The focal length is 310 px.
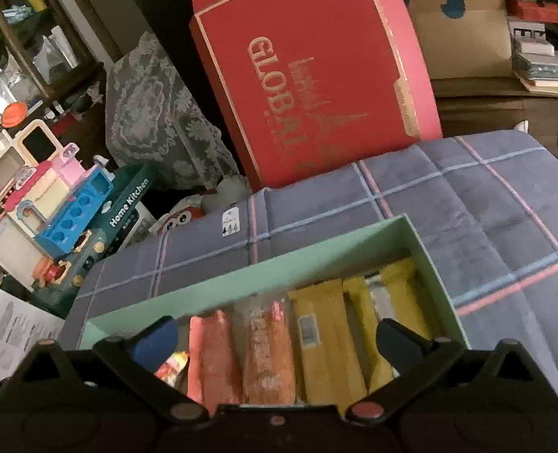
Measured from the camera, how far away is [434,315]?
0.693ft

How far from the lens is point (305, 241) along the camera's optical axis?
353 mm

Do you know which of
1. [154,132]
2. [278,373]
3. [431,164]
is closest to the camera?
[278,373]

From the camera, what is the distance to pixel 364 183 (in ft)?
1.240

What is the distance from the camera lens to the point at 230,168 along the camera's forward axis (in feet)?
2.858

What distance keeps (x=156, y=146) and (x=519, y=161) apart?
0.924 meters

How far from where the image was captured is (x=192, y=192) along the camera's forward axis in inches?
41.04

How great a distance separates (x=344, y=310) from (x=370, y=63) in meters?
0.349

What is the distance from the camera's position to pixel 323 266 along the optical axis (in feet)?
0.908

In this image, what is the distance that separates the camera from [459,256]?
10.02 inches

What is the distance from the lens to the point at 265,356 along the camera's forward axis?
23.1cm

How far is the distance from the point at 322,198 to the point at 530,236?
0.255m

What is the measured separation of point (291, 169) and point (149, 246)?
10.42 inches

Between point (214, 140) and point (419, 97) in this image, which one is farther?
point (214, 140)

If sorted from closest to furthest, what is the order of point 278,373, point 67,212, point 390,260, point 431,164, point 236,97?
point 278,373 → point 390,260 → point 431,164 → point 236,97 → point 67,212

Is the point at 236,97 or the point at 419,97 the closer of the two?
the point at 419,97

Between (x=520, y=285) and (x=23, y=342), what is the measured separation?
2.648 ft

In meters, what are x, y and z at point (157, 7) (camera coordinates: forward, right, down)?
(0.524, -0.268, -0.499)

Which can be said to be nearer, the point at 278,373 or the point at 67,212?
the point at 278,373

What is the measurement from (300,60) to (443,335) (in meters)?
0.404

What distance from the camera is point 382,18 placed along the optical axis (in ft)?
1.151

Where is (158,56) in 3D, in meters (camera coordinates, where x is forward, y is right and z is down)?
(0.791, -0.364, -0.530)

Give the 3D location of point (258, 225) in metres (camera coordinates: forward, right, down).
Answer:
(0.401, -0.027, -0.002)
